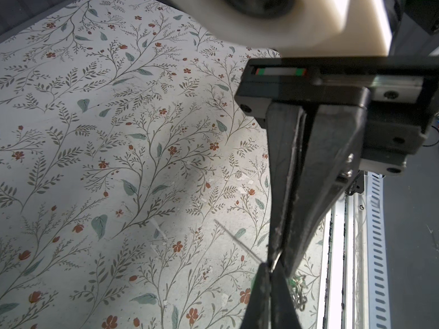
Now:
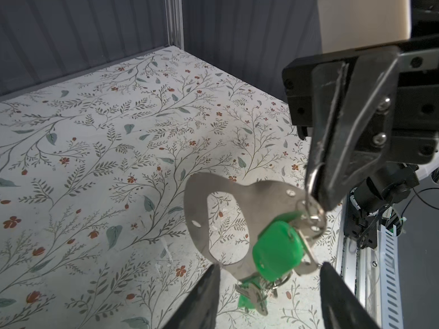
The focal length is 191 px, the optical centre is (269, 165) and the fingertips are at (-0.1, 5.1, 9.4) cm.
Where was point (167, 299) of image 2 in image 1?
[169, 273]
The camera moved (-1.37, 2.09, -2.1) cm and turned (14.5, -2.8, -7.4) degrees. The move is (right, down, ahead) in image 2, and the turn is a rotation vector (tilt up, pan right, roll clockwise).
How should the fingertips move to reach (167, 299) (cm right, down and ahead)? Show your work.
Match in image 1: (169, 273)
Lens distortion: small
With the camera's turn undone = (169, 273) rotated by (-14.5, 2.8, 7.4) degrees = (144, 327)
Disparity in y = 327 − 299 = 28 px
Pixels from centre = 327 − 165 = 162 px
Depth = (focal length × move down − pixels from centre × move ahead) / disparity = (191 × 2.09 − 162 × (-2.1)) / 28 = (399.19 − (-340.2)) / 28 = 739.39 / 28 = 26.4 cm
Right of the camera ≈ -14.1 cm
Down from the camera ≈ 17.4 cm
Offset = (right, down, depth) − fingertips = (-14.1, 17.4, 26.4) − (-0.1, 5.1, 9.4) = (-14.0, 12.3, 17.0) cm
Is that point where the fingertips would close? no
